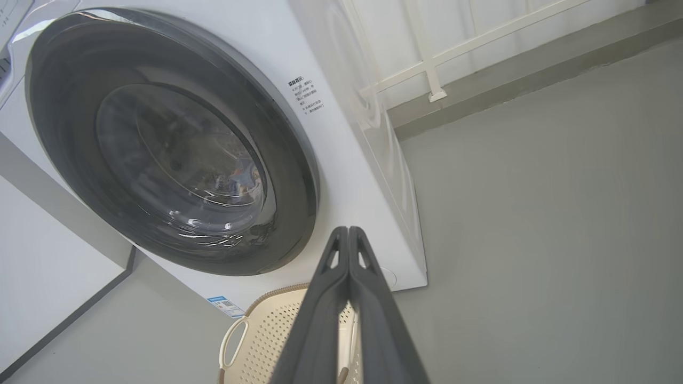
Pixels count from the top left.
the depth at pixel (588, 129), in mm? 701
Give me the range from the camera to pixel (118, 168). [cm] 47.4
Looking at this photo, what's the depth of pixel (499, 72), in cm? 104.8
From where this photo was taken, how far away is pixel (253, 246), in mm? 505
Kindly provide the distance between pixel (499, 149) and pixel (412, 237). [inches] 20.9
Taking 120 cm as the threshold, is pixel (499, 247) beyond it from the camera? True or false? false
